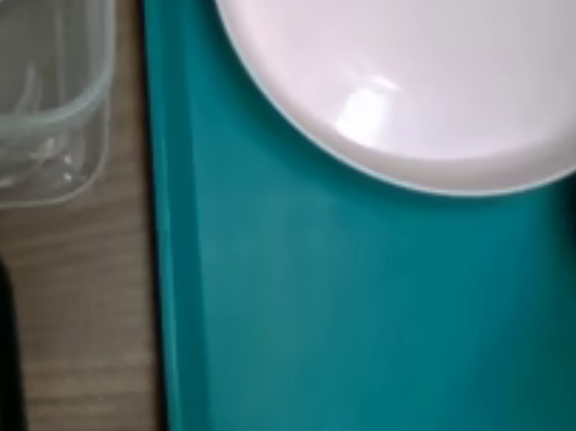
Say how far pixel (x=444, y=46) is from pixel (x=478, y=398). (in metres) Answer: My estimate is 0.135 metres.
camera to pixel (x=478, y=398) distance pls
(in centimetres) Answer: About 35.6 centimetres from the camera.
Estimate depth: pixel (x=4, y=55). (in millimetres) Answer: It's roughly 329 millimetres from the lens.
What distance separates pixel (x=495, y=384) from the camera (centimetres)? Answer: 35.9 centimetres.
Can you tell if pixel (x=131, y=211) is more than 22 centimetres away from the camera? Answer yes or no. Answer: Yes.
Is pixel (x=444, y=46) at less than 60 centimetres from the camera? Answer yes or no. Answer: Yes.
